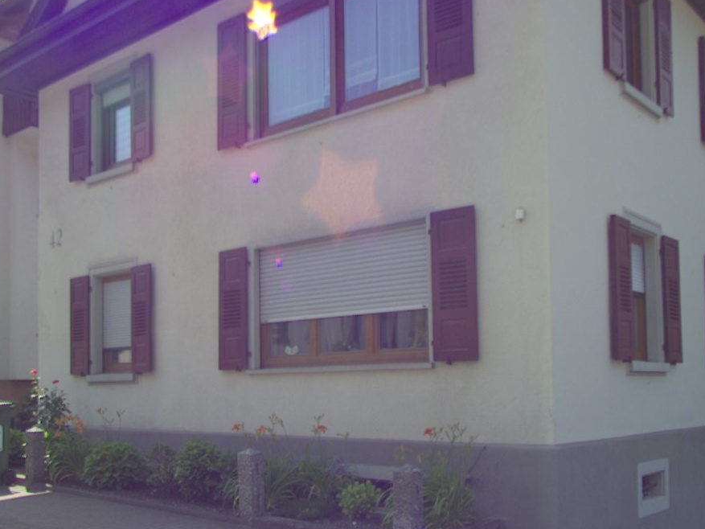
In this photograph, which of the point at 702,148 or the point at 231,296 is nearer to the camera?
the point at 231,296

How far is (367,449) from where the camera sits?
8.45 metres

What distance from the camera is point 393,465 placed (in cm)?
824

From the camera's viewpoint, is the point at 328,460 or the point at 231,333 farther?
the point at 231,333

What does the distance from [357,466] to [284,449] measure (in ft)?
3.89

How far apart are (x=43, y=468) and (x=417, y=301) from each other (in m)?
5.24

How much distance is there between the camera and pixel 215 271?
10314 millimetres

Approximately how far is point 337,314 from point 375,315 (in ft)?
1.84

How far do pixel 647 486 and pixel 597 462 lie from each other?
1424 millimetres

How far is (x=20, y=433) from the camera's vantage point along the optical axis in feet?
36.8

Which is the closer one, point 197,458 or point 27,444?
point 197,458

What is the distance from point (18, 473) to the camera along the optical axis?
1025cm

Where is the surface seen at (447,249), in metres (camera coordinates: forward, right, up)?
(8.13, 0.93, 0.13)

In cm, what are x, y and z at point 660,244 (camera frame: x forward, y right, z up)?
(984, 362, 20)

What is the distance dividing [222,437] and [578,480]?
447cm

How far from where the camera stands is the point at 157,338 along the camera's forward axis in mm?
10961

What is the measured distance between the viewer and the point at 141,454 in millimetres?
9829

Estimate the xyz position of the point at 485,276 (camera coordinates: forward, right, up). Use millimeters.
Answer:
(7889, 1265, -130)

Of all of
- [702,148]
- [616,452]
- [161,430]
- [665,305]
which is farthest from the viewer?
[702,148]

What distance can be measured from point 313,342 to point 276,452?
55.4 inches

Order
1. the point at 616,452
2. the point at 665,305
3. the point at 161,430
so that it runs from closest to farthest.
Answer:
1. the point at 616,452
2. the point at 665,305
3. the point at 161,430

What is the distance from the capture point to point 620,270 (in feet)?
28.2

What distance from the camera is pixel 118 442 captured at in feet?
36.7
